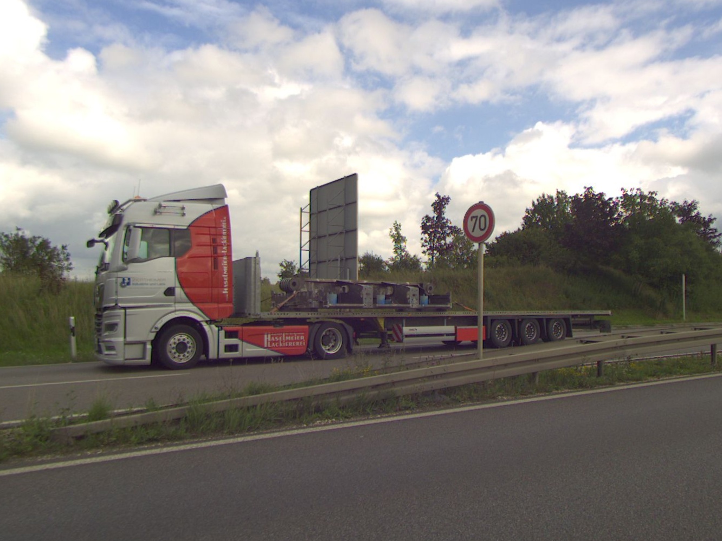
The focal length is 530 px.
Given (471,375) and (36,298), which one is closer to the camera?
(471,375)

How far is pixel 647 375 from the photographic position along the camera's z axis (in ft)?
30.6

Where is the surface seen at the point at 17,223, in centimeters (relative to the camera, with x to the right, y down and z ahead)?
(-1510, -196, 2324)

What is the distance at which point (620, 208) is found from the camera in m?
41.8

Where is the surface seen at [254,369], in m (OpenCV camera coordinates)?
(-2.05, 1.82, 10.18)

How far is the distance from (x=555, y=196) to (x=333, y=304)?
4660 centimetres

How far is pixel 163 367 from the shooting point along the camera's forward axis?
10.5m

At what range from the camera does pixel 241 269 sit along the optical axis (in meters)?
11.9

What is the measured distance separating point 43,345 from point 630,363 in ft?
50.3

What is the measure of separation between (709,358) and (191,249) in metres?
11.4

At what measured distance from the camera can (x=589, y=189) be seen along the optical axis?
4243 centimetres

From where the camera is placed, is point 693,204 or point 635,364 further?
point 693,204

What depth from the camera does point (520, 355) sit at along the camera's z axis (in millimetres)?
8189

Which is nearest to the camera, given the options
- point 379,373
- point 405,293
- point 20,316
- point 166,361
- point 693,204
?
point 379,373

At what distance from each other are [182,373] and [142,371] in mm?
1078

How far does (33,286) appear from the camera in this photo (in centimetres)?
1794

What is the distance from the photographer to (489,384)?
7.45 m

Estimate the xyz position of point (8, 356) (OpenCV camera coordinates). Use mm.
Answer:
(-9482, 2209, 14219)

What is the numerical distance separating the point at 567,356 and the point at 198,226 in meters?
7.74

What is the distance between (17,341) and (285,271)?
346 inches

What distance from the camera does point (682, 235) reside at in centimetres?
4086

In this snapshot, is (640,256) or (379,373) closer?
(379,373)

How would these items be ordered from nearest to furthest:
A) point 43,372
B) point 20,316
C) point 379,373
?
point 379,373, point 43,372, point 20,316
